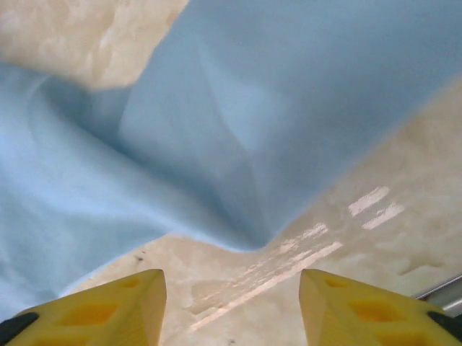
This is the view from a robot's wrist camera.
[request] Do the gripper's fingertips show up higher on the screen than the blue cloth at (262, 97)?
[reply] no
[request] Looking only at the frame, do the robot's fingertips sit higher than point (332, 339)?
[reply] yes
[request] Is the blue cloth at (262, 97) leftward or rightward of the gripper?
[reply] right
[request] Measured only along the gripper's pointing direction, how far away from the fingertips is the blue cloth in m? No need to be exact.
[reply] 0.13
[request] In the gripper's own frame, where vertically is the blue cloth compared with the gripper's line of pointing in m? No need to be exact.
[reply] 0.04 up
